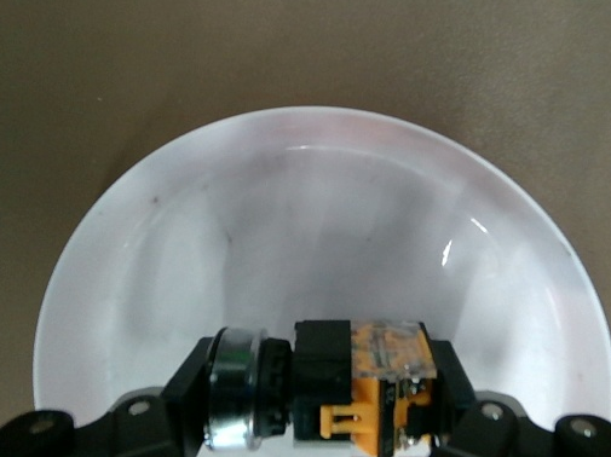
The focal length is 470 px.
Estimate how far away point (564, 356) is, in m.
0.152
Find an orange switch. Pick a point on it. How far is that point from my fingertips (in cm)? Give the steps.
Where the fingertips would meet: pixel (330, 360), depth ≈ 16.4 cm
Orange switch: pixel (372, 375), depth ≈ 12.6 cm
Forward = object depth - fingertip depth = 12.6 - 16.4 = -3.8 cm
Right of the fingertips ≈ 1.4 cm
Down from the fingertips ≈ -1.0 cm
Straight-line distance = √(forward² + right² + down²) = √((-3.8)² + 1.4² + (-1.0)²) = 4.2 cm
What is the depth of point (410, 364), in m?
0.132
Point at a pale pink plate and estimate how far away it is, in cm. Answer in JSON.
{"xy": [334, 212], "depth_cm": 15.6}
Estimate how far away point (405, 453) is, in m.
0.134
